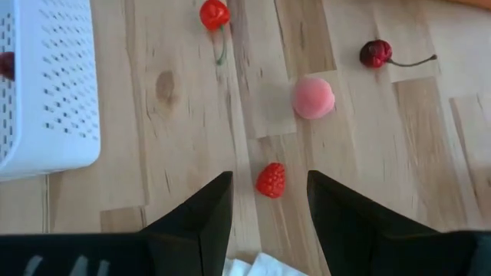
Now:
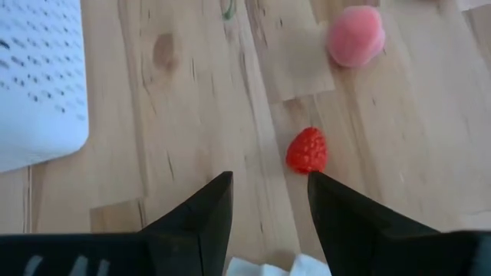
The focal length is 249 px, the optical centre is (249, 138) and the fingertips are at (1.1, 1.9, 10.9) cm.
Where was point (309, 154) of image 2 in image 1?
[272, 184]
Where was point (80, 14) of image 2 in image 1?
[94, 48]
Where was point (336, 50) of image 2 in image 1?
[298, 106]
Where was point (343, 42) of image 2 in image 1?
[303, 103]
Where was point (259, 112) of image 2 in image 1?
[239, 144]
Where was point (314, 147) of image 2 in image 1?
[276, 179]
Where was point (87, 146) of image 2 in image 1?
[99, 161]
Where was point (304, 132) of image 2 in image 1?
[270, 166]
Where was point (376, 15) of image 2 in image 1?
[327, 86]
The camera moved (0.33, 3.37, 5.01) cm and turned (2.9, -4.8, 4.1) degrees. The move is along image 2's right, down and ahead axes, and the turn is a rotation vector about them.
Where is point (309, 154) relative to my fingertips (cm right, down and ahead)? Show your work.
In image 1: (272, 184)
Lens distortion: small
With the camera's turn undone = (272, 184) rotated by (-2.9, 4.8, -4.1) degrees = (297, 195)
Disparity in y = 195 - 154 = 41 px
Pixels from centre = 195 - 138 = 57 px
Depth = (focal length × move down - pixels from centre × move ahead) / disparity = (249 × 3.37 - 57 × 5.01) / 41 = (839.13 - 285.57) / 41 = 553.56 / 41 = 13.5 cm
Right of the camera = (x - centre x) × depth / focal length = (309 - 249) × 13.5 / 249 = 3.3 cm
Down from the camera = (y - centre y) × depth / focal length = (154 - 138) × 13.5 / 249 = 0.9 cm
From the fingertips = (right, down, depth) - fingertips = (3.3, 0.9, 13.5) - (1.1, 1.9, 10.9) = (2.2, -1.0, 2.6) cm
Would closing now pinch that exact spot? no
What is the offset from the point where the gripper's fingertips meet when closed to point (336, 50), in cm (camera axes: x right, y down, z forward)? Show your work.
In image 1: (298, 106)
Lens distortion: small
With the camera's turn undone = (298, 106) rotated by (-2.9, 4.8, -4.1) degrees = (318, 114)
Disparity in y = 114 - 50 = 64 px
Pixels from centre = 114 - 138 = -24 px
Depth = (focal length × move down - pixels from centre × move ahead) / disparity = (249 × 3.37 - (-24) × 5.01) / 64 = (839.13 - (-120.24)) / 64 = 959.37 / 64 = 15.0 cm
Right of the camera = (x - centre x) × depth / focal length = (336 - 249) × 15.0 / 249 = 5.2 cm
Down from the camera = (y - centre y) × depth / focal length = (50 - 138) × 15.0 / 249 = -5.3 cm
From the fingertips = (right, down, depth) - fingertips = (5.2, -5.3, 15.0) - (1.1, 1.9, 10.9) = (4.1, -7.2, 4.1) cm
Would closing now pinch that exact spot? no
